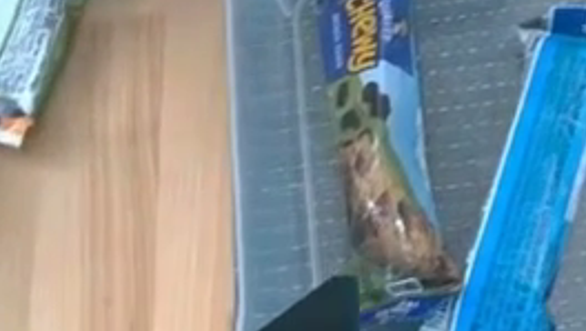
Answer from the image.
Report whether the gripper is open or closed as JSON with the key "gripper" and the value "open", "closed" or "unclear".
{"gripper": "unclear"}

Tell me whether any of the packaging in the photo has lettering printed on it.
Yes, it does.

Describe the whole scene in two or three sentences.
A translucent plastic container with a grey, dashed-patterned bottom sits beside a light wooden surface. A wrapped snack bar lies in the container, with a long bright blue package to its right and part of another, greenish package at the top left. A dark pointed shape pokes in at the bottom edge.

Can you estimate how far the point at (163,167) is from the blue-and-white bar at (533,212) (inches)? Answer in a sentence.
The Euclidean distance from the blue-and-white bar at (533,212) to the point at (163,167) measures 5.2 inches.

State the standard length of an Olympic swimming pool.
50 metres

